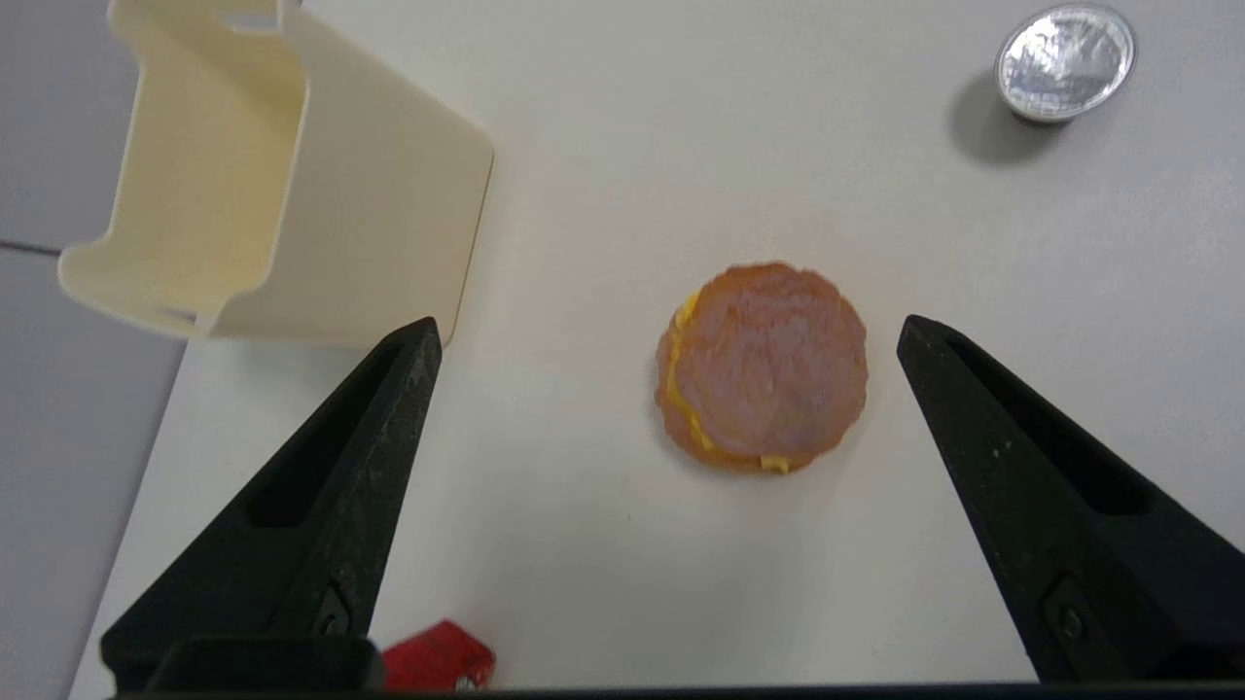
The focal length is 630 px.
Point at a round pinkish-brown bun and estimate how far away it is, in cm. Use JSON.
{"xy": [764, 367], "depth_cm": 19.8}
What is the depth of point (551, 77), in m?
0.309
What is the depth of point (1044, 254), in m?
0.214
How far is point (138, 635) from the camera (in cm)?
6.3
